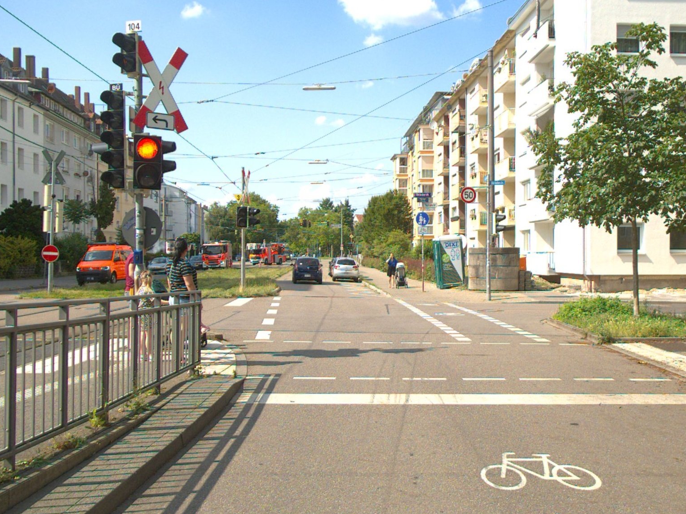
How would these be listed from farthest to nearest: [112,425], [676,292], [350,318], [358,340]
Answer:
[676,292] > [350,318] > [358,340] > [112,425]

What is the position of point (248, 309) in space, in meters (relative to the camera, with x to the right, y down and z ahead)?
(-2.66, 1.41, 20.58)

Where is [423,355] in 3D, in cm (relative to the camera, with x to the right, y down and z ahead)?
(122, 142, 1089)

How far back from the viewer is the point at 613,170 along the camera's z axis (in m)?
14.5

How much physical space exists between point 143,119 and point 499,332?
25.9 ft

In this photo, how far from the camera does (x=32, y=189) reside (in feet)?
209

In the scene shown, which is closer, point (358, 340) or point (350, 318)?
point (358, 340)

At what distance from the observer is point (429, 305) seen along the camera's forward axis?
23.6 m

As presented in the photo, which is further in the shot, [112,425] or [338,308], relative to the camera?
[338,308]

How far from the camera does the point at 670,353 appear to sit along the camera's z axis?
35.7 ft

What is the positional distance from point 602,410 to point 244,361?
5.13m

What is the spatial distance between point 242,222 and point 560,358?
18.2 m

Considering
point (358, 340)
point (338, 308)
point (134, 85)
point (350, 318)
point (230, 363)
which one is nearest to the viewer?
point (230, 363)

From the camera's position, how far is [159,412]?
6.55 meters

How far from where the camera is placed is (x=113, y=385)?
5973 millimetres

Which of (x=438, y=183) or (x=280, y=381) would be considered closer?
(x=280, y=381)

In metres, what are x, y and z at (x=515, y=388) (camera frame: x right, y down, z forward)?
(1.96, 1.43, 8.17)

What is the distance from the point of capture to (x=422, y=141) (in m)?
75.5

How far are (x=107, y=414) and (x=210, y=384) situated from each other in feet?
6.81

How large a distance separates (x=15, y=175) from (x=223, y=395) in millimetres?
59090

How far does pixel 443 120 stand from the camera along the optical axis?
6976 cm

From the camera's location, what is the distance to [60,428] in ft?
16.6

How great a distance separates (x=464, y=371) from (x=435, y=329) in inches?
220
